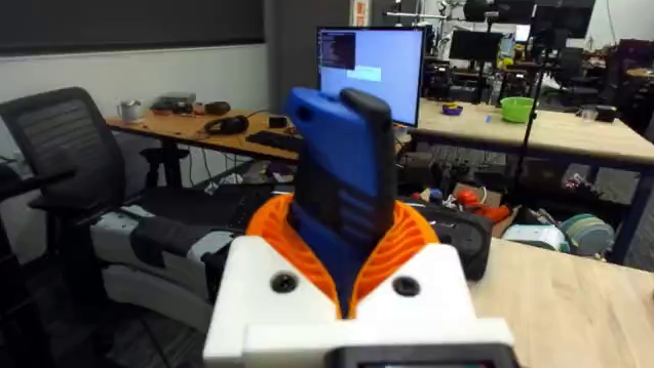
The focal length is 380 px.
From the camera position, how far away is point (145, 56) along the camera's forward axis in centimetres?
208.0

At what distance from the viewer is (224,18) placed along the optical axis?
256.4 centimetres

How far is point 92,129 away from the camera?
1.690m

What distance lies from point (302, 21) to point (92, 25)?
1.551 metres

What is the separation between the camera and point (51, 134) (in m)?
1.485

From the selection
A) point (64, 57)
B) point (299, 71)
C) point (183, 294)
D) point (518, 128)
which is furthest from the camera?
point (299, 71)

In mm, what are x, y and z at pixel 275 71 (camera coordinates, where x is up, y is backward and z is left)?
(956, -3166, 433)

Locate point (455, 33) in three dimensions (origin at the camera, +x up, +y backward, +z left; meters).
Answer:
(1.663, -4.083, -1.412)

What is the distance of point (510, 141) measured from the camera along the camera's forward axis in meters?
1.819

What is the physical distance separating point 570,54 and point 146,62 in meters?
6.155

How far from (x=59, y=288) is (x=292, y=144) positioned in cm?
131.0

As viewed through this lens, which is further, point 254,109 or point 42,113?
point 254,109

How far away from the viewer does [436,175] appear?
2.616 meters

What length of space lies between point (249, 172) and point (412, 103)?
1.834 m

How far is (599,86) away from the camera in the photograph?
520.0 cm

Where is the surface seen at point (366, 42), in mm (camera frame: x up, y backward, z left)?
(541, -1420, -149)

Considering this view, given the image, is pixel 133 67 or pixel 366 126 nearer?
pixel 366 126

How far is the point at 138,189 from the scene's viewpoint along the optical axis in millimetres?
2178

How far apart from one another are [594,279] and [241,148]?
47.50 inches

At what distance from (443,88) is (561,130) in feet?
2.726

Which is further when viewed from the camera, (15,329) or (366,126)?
(15,329)

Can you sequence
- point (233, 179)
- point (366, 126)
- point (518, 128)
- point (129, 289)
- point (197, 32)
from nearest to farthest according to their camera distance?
point (366, 126) → point (129, 289) → point (518, 128) → point (197, 32) → point (233, 179)

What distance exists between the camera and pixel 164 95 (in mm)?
2172
